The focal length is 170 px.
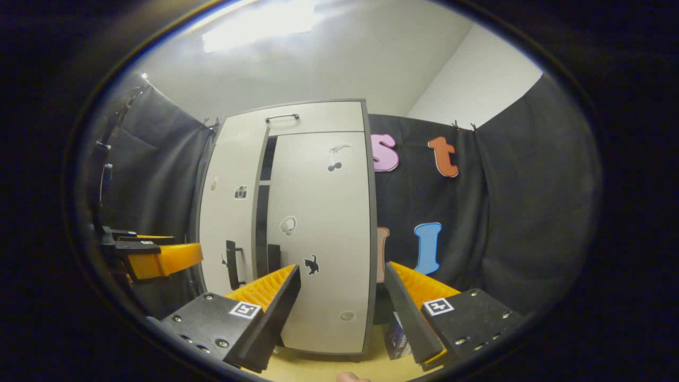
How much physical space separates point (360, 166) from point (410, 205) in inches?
17.18

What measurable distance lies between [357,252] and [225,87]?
1.999 metres

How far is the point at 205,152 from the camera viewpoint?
2.146 feet

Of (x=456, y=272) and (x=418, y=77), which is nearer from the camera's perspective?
(x=456, y=272)

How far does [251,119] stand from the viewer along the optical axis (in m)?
0.476

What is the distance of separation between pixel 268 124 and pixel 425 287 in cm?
57.7

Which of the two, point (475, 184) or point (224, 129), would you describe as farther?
point (475, 184)

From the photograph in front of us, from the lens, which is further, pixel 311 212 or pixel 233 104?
pixel 233 104

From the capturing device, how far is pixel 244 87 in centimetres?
118.0

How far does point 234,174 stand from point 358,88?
1.608 metres

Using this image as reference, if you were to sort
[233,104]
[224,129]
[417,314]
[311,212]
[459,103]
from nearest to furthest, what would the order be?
[417,314] → [311,212] → [224,129] → [459,103] → [233,104]

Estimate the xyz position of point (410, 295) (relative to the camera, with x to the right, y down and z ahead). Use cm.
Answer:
(4.7, 7.5, 8.6)

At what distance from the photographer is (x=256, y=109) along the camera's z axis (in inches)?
19.34

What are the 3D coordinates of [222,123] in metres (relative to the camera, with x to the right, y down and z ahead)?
(-0.449, -0.307, 0.475)

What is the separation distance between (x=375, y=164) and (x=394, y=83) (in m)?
1.280

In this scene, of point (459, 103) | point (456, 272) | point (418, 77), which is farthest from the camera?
point (418, 77)

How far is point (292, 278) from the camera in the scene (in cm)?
12.5

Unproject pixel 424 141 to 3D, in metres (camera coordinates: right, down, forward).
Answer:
(0.450, -0.323, 0.788)

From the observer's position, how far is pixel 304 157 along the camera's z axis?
43.2 centimetres

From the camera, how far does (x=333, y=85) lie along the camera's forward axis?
1.360m

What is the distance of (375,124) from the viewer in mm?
830

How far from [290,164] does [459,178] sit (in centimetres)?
80.6

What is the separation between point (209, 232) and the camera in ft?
1.173
